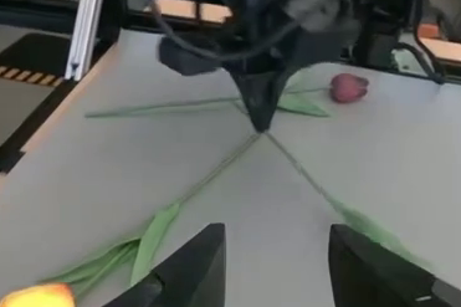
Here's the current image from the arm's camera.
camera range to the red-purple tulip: 48.0 centimeters
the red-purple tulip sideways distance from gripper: Right 11.4 centimeters
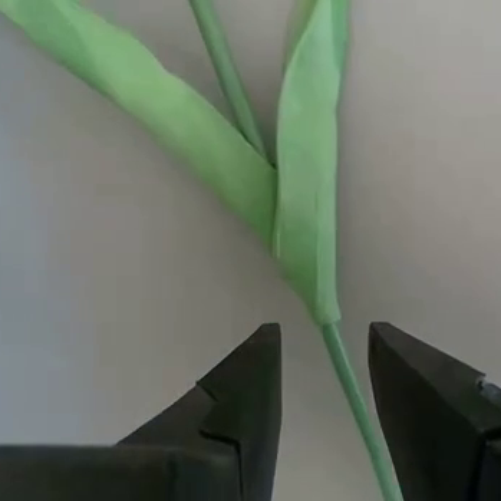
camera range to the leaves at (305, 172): 10.3 centimeters
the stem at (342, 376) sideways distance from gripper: Right 0.7 centimeters
